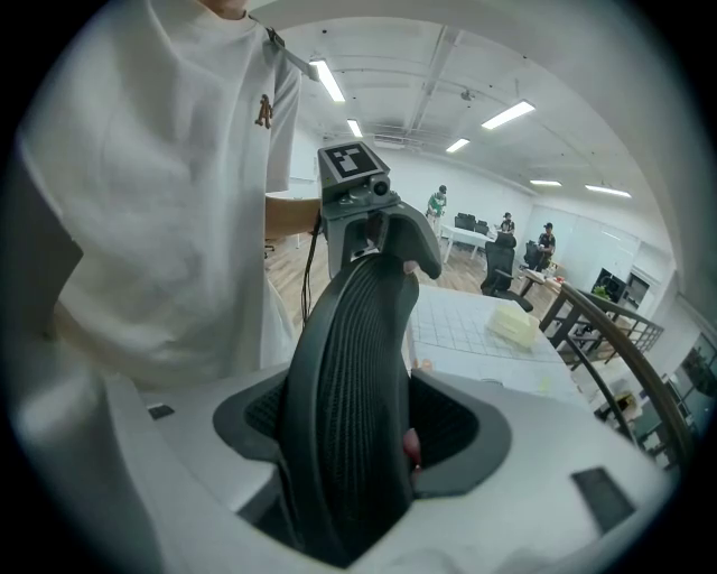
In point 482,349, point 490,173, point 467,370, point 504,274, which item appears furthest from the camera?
point 490,173

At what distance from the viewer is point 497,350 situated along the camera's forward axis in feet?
1.901

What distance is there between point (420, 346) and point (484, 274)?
407.4cm

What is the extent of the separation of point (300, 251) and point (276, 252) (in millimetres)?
506

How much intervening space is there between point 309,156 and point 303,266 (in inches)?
173.29

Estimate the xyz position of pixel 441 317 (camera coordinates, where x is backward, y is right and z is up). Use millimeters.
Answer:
(-743, 393, -161)

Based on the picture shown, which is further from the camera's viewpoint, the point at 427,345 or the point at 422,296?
the point at 422,296

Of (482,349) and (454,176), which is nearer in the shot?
(482,349)

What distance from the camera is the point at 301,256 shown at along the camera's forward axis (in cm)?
319.5

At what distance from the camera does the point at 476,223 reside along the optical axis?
514.4 cm

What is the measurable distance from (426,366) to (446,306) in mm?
412

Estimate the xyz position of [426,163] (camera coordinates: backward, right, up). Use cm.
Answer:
(-479.1, 229.2, 412.0)

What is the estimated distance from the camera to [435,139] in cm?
417.2

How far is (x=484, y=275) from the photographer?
3476 mm

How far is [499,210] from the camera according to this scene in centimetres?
484.0

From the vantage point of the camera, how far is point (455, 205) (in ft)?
17.020

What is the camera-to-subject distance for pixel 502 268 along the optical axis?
1750mm

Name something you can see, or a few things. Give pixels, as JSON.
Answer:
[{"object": "backrest", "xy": [347, 382]}]
